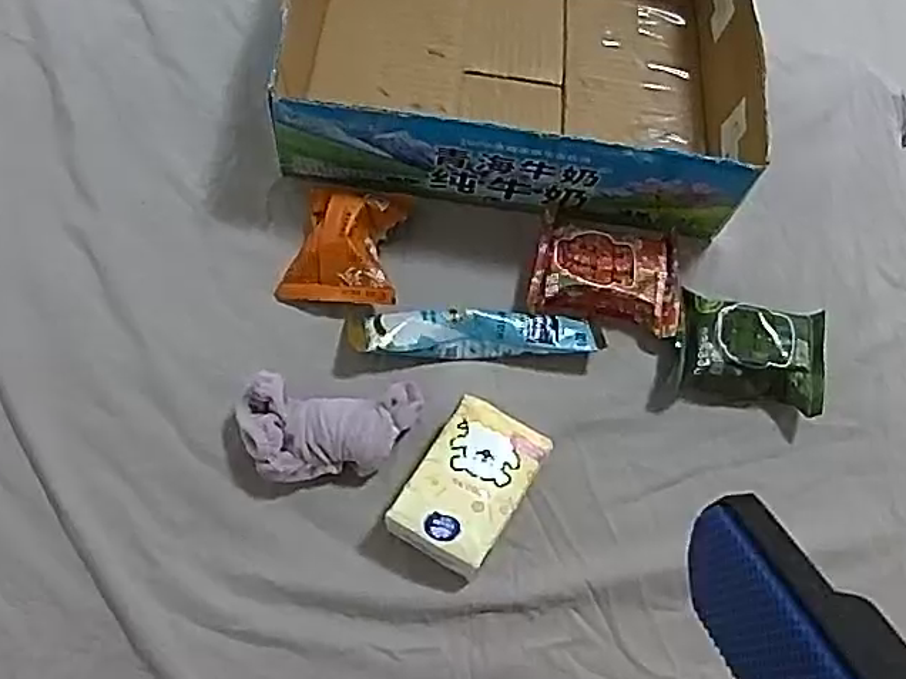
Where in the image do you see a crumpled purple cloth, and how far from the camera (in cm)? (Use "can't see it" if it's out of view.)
x=321, y=432, 54.3 cm

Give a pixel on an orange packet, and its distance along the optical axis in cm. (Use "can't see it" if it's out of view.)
x=344, y=249, 57.9 cm

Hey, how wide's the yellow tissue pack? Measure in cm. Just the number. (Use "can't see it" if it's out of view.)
6.4

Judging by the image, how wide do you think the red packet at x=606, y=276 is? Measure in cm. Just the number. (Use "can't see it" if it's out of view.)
6.3

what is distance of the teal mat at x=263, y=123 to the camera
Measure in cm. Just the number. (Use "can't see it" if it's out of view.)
can't see it

